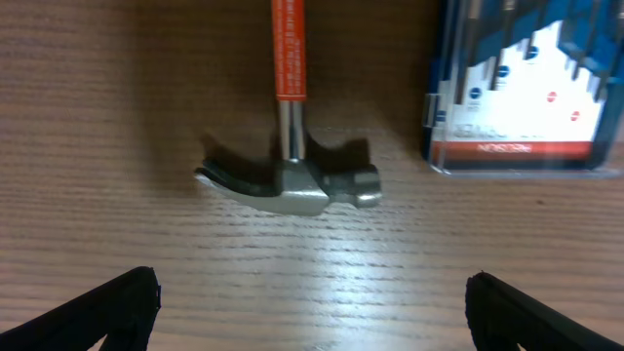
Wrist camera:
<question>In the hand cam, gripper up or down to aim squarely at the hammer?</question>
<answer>Up</answer>
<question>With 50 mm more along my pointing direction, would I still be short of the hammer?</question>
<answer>No</answer>
